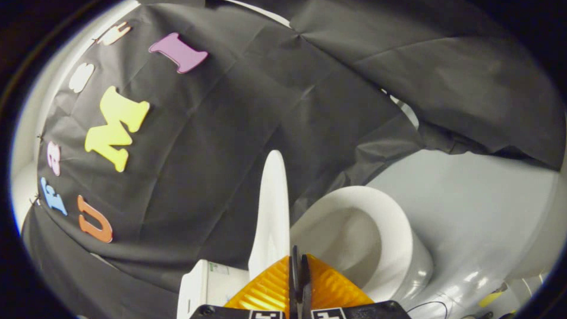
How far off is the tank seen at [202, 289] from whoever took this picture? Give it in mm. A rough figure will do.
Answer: approx. 361 mm
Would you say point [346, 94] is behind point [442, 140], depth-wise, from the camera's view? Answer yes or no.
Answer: yes
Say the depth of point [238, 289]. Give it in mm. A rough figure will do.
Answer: approx. 430 mm
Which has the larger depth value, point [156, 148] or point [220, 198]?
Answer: point [220, 198]
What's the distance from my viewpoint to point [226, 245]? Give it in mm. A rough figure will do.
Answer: approx. 1007 mm
